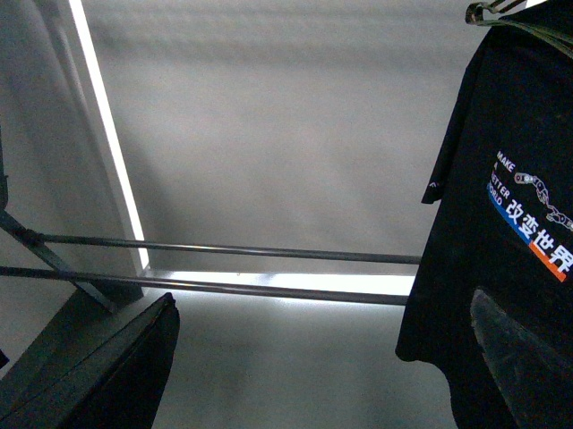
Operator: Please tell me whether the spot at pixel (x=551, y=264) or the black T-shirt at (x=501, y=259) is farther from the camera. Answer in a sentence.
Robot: Between the spot at pixel (x=551, y=264) and the black T-shirt at (x=501, y=259), the greater distance from the camera belongs to the black T-shirt at (x=501, y=259).
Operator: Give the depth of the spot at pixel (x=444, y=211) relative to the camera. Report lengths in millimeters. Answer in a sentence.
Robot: The spot at pixel (x=444, y=211) lies at roughly 705 millimeters from the camera.
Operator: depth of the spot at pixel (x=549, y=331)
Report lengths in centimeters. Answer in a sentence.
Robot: The spot at pixel (x=549, y=331) lies at roughly 8 centimeters from the camera.
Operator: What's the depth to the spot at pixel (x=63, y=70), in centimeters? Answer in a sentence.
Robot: In camera coordinates, the spot at pixel (x=63, y=70) has a depth of 126 centimeters.
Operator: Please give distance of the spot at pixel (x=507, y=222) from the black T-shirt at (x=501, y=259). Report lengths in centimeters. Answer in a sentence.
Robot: The black T-shirt at (x=501, y=259) lies at a distance from the spot at pixel (x=507, y=222) of about 7 centimeters.
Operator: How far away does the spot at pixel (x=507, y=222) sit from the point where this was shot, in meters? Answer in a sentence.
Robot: Relative to the camera, the spot at pixel (x=507, y=222) sits at a depth of 0.57 meters.
